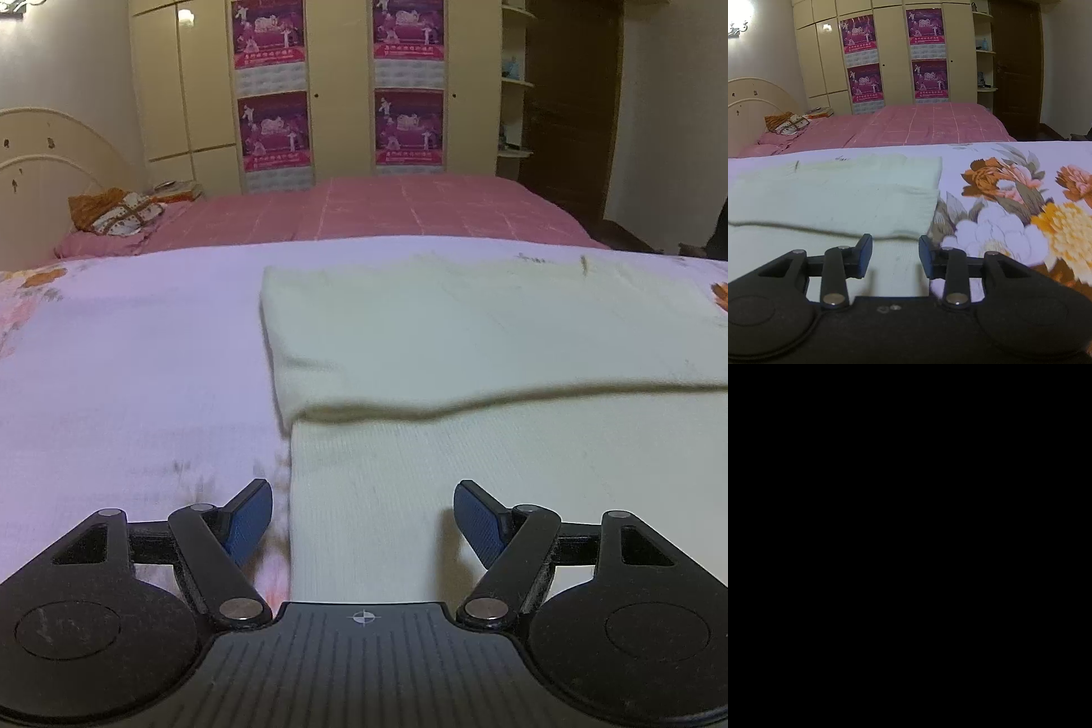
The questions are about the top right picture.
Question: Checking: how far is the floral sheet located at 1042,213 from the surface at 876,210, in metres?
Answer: 0.21

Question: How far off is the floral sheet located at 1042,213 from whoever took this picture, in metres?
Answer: 0.22

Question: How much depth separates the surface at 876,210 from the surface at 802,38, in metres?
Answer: 1.56

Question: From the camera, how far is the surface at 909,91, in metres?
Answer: 2.23

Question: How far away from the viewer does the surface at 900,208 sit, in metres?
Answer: 0.25

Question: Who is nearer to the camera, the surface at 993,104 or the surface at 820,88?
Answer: surface at 820,88

